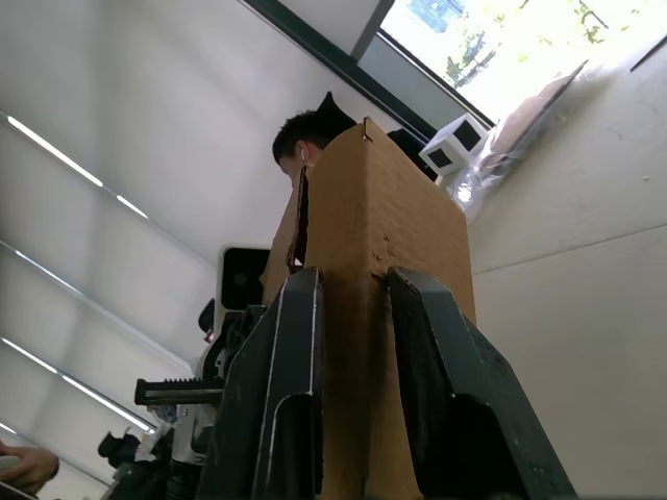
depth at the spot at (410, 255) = 12 cm
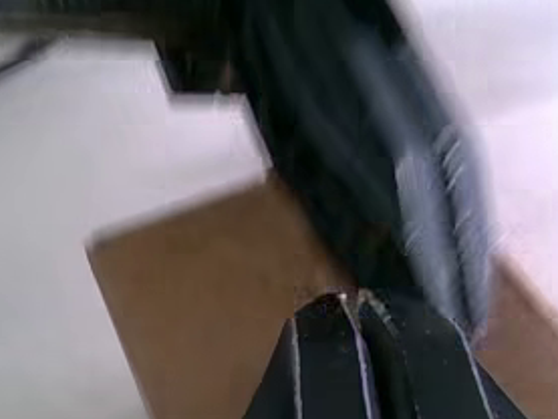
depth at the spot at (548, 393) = 11 cm
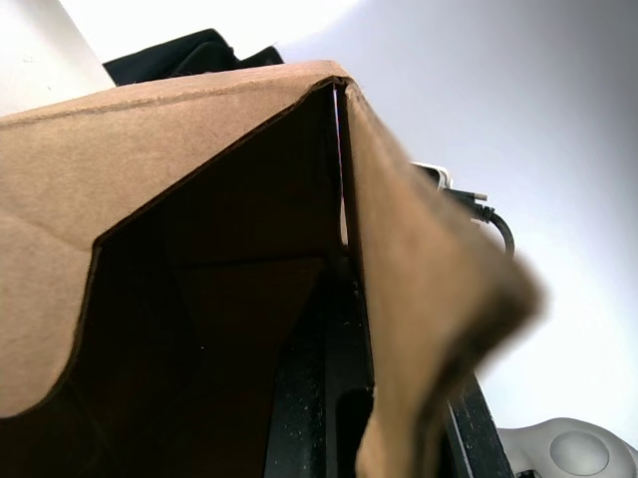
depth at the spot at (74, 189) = 5 cm
